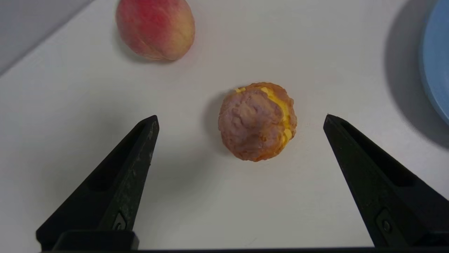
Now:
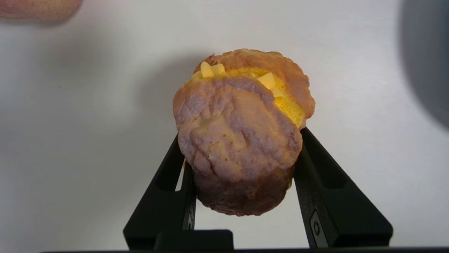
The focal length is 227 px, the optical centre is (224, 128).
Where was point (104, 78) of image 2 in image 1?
[189, 97]
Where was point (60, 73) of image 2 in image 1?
[161, 93]
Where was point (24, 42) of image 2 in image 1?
[145, 74]
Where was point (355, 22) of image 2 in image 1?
[357, 68]
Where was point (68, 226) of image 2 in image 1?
[141, 205]
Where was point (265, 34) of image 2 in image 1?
[297, 74]
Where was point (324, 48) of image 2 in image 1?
[337, 84]
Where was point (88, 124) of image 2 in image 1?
[172, 127]
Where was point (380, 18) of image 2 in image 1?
[373, 66]
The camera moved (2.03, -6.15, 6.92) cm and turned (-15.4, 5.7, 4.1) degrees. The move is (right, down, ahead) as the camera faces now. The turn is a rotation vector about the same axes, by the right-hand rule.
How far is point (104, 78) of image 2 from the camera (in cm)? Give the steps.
Same point in image 1: (189, 97)
Lens distortion: small
With the camera's turn undone = (189, 97) rotated by (15.4, -5.7, -4.1) degrees = (157, 33)
Shift in x = 157 - 104 = 53 px
Pixels from centre = 157 - 224 = -67 px
Depth = (focal length × move right - pixels from centre × move ahead) / shift = (227 × 2.03 - (-67) × 6.92) / 53 = (460.81 - (-463.64)) / 53 = 924.45 / 53 = 17.4 cm
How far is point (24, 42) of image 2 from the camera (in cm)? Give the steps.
Same point in image 1: (145, 74)
Lens distortion: small
With the camera's turn undone = (145, 74) rotated by (15.4, -5.7, -4.1) degrees = (101, 7)
Shift in x = 101 - 24 = 77 px
Pixels from centre = 101 - 224 = -123 px
Depth = (focal length × move right - pixels from centre × move ahead) / shift = (227 × 2.03 - (-123) × 6.92) / 77 = (460.81 - (-851.16)) / 77 = 1311.97 / 77 = 17.0 cm
